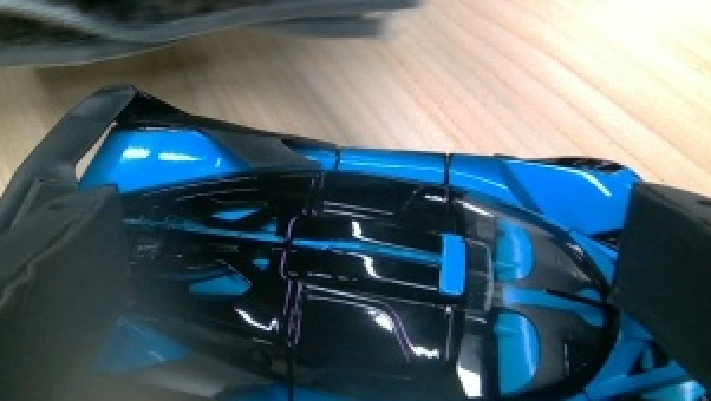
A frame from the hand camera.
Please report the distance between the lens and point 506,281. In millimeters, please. It's 97 millimeters away.
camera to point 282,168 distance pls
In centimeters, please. 10.5 centimeters from the camera.
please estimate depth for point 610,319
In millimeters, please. It's roughly 91 millimeters from the lens.
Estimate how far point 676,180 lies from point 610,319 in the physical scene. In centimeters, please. Approximately 6.9 centimeters.
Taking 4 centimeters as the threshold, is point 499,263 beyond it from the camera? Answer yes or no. Yes
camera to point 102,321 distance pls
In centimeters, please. It's 7.3 centimeters away.
